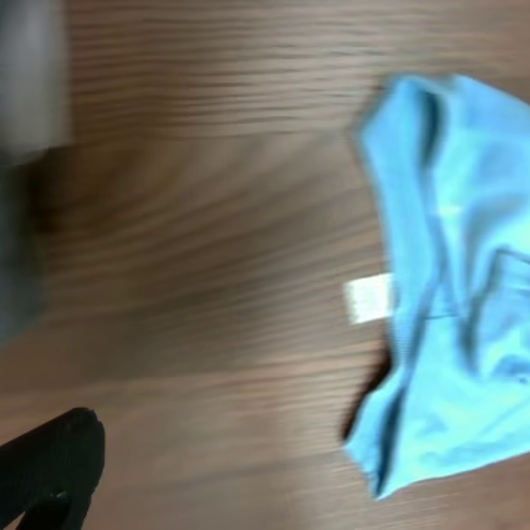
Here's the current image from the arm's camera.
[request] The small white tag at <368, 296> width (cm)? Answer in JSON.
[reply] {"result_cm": 2.6}
